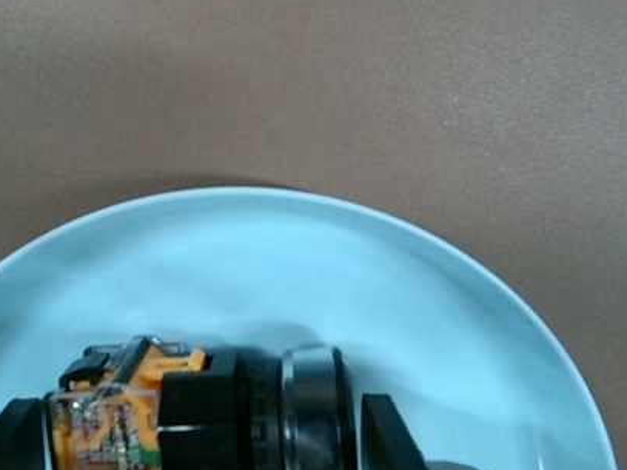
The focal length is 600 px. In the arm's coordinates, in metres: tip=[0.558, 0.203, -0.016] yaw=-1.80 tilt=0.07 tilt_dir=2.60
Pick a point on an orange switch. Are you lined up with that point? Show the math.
Orange switch: at (191, 450)
Going straight down, the gripper lands at: (204, 412)
Error right in the picture ≈ 0.001 m
Error up in the picture ≈ 0.012 m, ignoring height (the point only appears below the landing spot because of the viewpoint)
Picture right, in the arm's axes = (cos(yaw), sin(yaw)) = (cos(-1.80), sin(-1.80)) = (-0.227, -0.974)
Picture up, in the arm's axes = (-sin(yaw), cos(yaw)) = (0.974, -0.227)
Move = error right × picture right + error up × picture up = 0.001 × (-0.227, -0.974) + 0.012 × (0.974, -0.227) = (0.011, -0.004) m
Target = tip + move = (0.558, 0.203) + (0.011, -0.004) = (0.569, 0.199) m
Length of the move = √(0.011² + (-0.004)²) = 0.012 m
Lined up (within 0.02 m)? 0.012 < 0.02, so yes
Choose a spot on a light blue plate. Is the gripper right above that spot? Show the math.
Light blue plate: at (253, 258)
Going straight down, the gripper lands at: (204, 412)
Error right in the picture ≈ 0.015 m
Error up in the picture ≈ 0.046 m
Picture right, in the arm's axes = (cos(yaw), sin(yaw)) = (cos(-1.80), sin(-1.80)) = (-0.227, -0.974)
Picture up, in the arm's axes = (-sin(yaw), cos(yaw)) = (0.974, -0.227)
Move = error right × picture right + error up × picture up = 0.015 × (-0.227, -0.974) + 0.046 × (0.974, -0.227) = (0.041, -0.025) m
Target = tip + move = (0.558, 0.203) + (0.041, -0.025) = (0.599, 0.178) m
Length of the move = √(0.041² + (-0.025)²) = 0.048 m
Lined up (within 0.02 m)? 0.048 ≥ 0.02, so no
